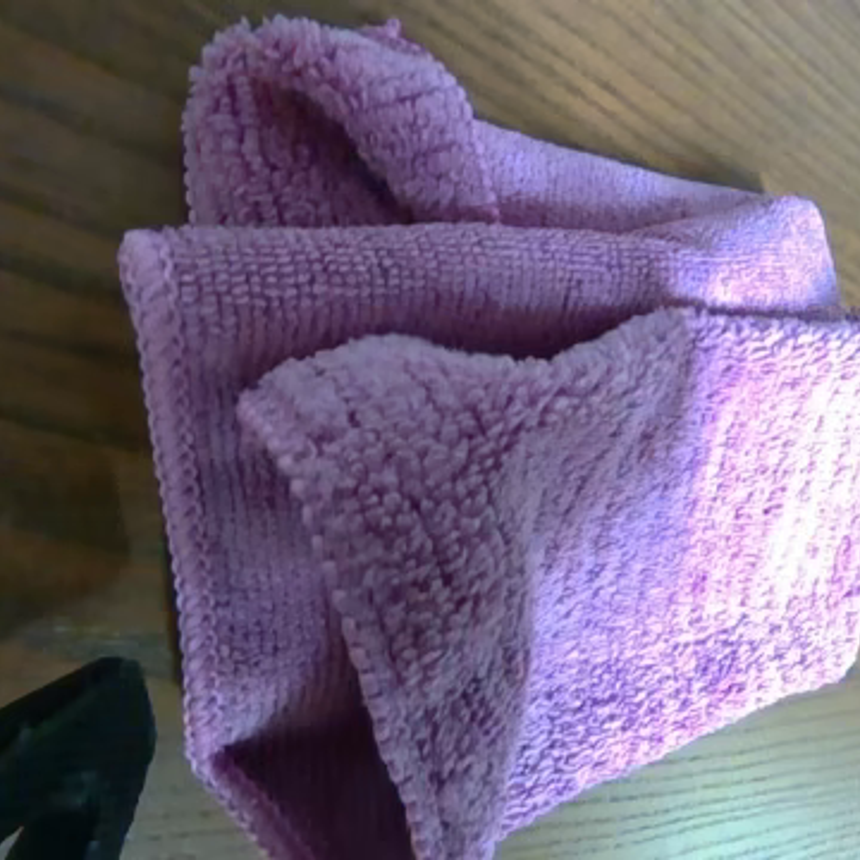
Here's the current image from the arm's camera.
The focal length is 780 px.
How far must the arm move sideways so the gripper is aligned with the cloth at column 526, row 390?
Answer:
right by 0.3 centimeters
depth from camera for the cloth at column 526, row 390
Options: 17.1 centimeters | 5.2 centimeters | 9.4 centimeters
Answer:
9.4 centimeters
